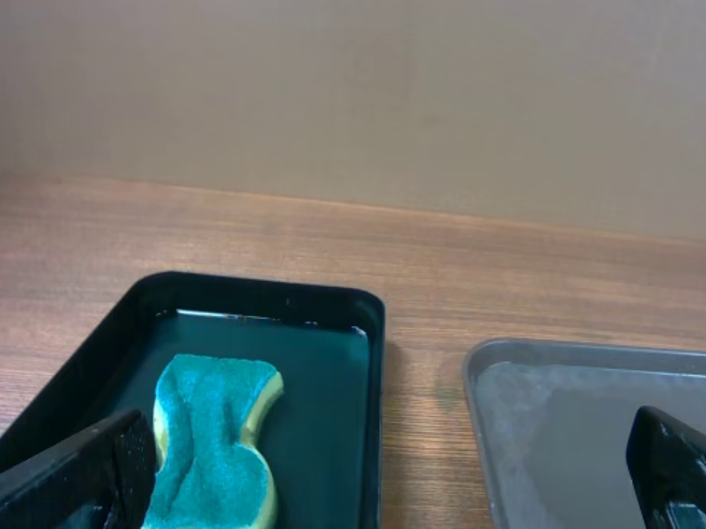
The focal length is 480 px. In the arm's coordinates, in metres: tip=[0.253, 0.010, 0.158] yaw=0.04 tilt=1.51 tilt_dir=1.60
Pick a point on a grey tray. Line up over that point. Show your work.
Grey tray: pixel (628, 353)
Where the gripper would land: below the image
Error right in the image ≈ 0.211 m
Error up in the image ≈ 0.232 m
Image right, in the arm's axes = (cos(yaw), sin(yaw)) = (cos(0.04), sin(0.04)) = (0.999, 0.040)
Image up, in the arm's axes = (-sin(yaw), cos(yaw)) = (-0.040, 0.999)
Move = error right × image right + error up × image up = 0.211 × (0.999, 0.040) + 0.232 × (-0.040, 0.999) = (0.202, 0.240) m
New position = tip + move = (0.253, 0.010) + (0.202, 0.240) = (0.455, 0.250) m
Length of the move = √(0.202² + 0.240²) = 0.314 m
Lined up before the move (within 0.02 m)? 0.314 ≥ 0.02, so no
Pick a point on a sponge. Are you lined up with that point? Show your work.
Sponge: pixel (222, 440)
Where the gripper would land: below the image
Error right in the image ≈ -0.073 m
Error up in the image ≈ 0.106 m
Image right, in the arm's axes = (cos(yaw), sin(yaw)) = (cos(0.04), sin(0.04)) = (0.999, 0.040)
Image up, in the arm's axes = (-sin(yaw), cos(yaw)) = (-0.040, 0.999)
Move = error right × image right + error up × image up = -0.073 × (0.999, 0.040) + 0.106 × (-0.040, 0.999) = (-0.077, 0.103) m
New position = tip + move = (0.253, 0.010) + (-0.077, 0.103) = (0.176, 0.113) m
Length of the move = √((-0.077)² + 0.103²) = 0.129 m
Lined up (within 0.02 m)? 0.129 ≥ 0.02, so no
